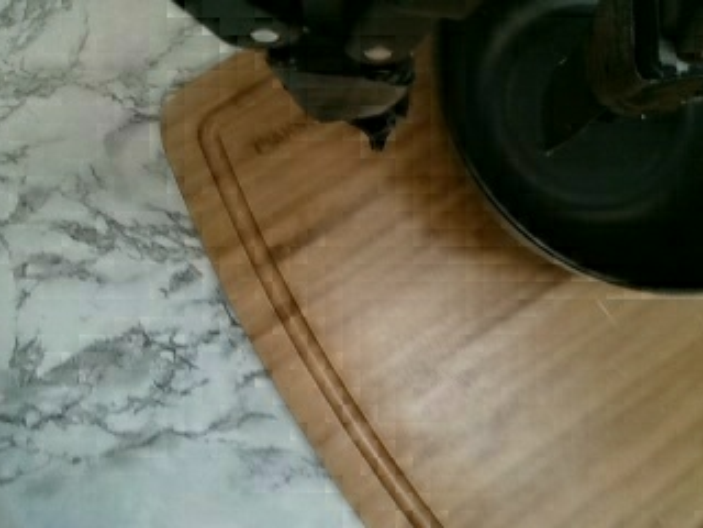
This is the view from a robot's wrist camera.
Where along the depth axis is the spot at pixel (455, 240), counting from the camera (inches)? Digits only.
11.6

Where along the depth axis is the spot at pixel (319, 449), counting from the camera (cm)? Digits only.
28.3

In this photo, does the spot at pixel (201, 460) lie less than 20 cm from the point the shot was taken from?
No

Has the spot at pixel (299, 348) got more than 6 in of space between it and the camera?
Yes

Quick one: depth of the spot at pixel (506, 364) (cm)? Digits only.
29.1

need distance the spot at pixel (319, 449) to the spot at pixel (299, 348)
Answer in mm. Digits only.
43

